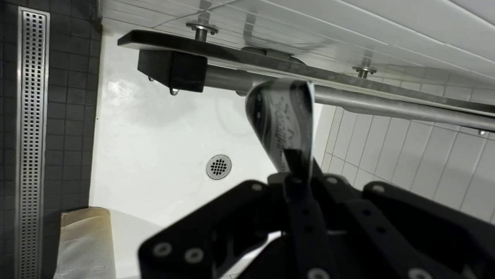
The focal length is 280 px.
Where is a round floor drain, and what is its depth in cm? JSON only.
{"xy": [219, 166], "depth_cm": 125.3}
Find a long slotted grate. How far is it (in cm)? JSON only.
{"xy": [33, 30], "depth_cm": 83.5}
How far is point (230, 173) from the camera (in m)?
1.29
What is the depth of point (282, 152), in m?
0.16
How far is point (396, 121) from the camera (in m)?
1.03
